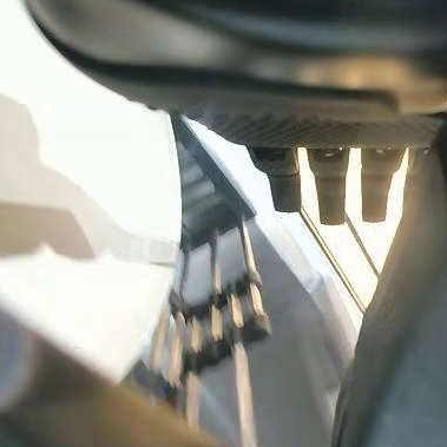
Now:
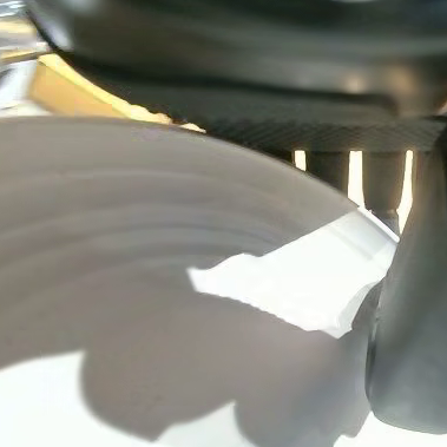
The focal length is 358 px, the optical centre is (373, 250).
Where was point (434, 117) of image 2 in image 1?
on the gripper
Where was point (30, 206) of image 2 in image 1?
out of view
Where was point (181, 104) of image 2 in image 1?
on the gripper
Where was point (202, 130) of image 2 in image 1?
on the gripper
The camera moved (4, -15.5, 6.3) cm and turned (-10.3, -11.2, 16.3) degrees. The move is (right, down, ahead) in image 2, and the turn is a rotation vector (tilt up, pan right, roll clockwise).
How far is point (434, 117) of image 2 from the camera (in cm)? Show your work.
In image 1: it moves with the camera, so can't triangulate
Depth by eye ~ 6.4 cm
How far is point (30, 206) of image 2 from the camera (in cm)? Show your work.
In image 1: out of view, so can't triangulate
Depth by eye ~ 7.2 cm
